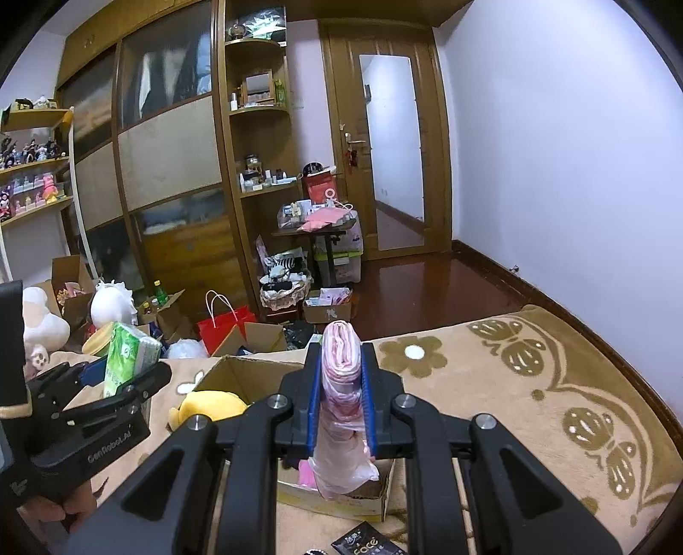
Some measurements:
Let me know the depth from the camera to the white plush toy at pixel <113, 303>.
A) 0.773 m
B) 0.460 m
A
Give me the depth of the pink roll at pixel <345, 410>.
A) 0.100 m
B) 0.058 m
A
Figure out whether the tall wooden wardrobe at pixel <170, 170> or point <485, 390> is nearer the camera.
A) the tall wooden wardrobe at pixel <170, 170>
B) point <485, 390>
B
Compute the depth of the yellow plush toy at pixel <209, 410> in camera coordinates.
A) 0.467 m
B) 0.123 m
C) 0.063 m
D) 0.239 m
D
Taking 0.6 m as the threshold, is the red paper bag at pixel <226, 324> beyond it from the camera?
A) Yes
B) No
A
